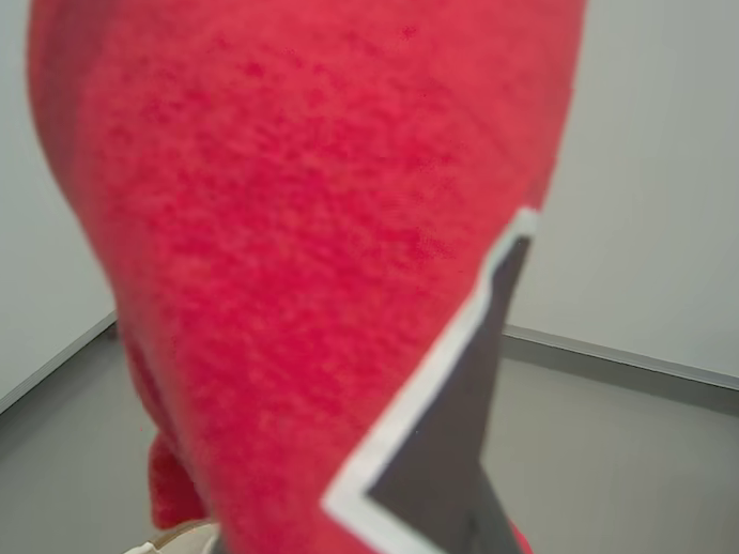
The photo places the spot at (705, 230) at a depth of 22.8 inches.
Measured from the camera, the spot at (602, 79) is 21.2 inches away.
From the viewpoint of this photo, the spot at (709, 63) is 19.6 inches away.
